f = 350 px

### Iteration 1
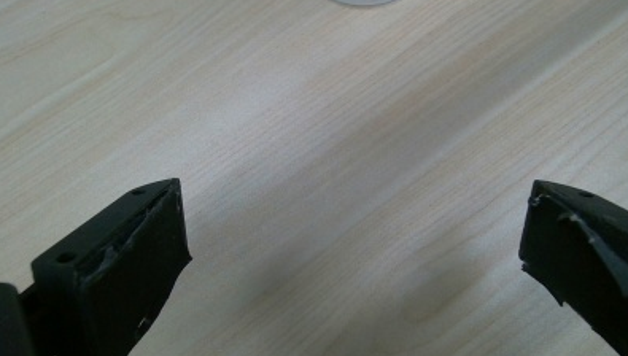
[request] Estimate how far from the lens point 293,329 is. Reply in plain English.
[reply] Its depth is about 11.9 centimeters.
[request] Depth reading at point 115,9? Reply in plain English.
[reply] It's about 16.3 centimeters away.
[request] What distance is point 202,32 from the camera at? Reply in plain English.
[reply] Roughly 15.4 centimeters from the viewpoint.
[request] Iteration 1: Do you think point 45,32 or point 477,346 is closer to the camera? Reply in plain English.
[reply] Point 477,346, it seems.
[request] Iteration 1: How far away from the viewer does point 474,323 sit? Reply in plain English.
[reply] 11.3 centimeters.

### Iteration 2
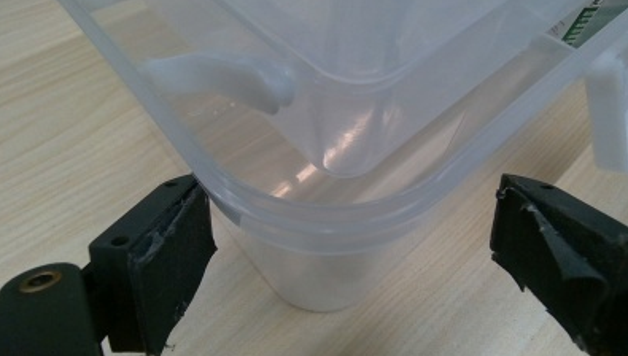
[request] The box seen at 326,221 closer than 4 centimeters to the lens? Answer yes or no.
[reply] No
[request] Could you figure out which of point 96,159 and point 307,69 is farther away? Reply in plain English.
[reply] I'd go with point 307,69.
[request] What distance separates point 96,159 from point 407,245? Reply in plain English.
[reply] Approximately 17.9 centimeters.
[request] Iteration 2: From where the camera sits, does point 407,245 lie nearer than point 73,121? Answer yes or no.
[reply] Yes
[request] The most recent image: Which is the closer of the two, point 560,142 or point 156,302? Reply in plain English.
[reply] That would be point 156,302.
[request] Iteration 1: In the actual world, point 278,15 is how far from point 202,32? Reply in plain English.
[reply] Roughly 3.5 centimeters in a straight line.
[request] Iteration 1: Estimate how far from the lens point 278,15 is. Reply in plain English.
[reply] Roughly 15.3 centimeters.
